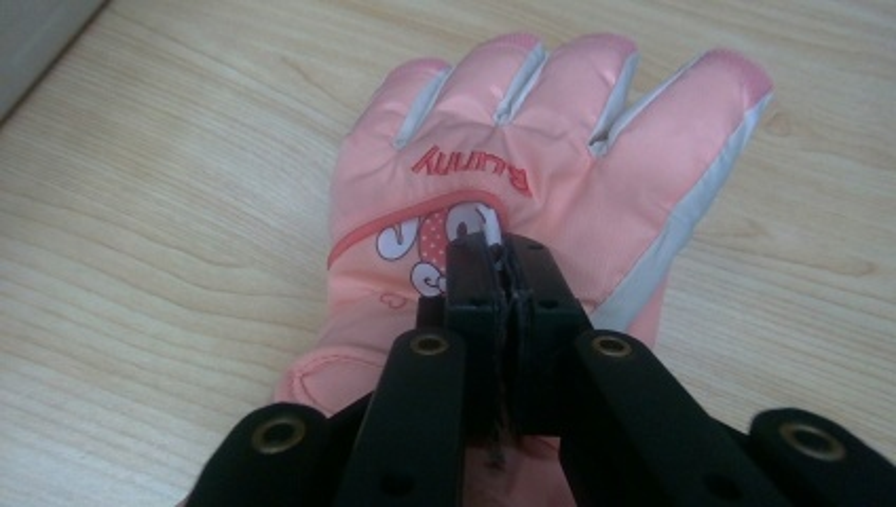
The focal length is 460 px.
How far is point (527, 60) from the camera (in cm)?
16.0
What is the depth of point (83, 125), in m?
0.192
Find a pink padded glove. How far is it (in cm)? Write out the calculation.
Location: (501, 142)
Opposite edges: (335, 181), (666, 268)
Size in pixels = sqrt((666 - 335)^2 + (268 - 181)^2) = 342 px
Real size: about 10.9 cm
Depth = focal length * real size / size in pixels = 460 * 10.9 / 342 = 14.7 cm
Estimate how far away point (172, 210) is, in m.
0.182
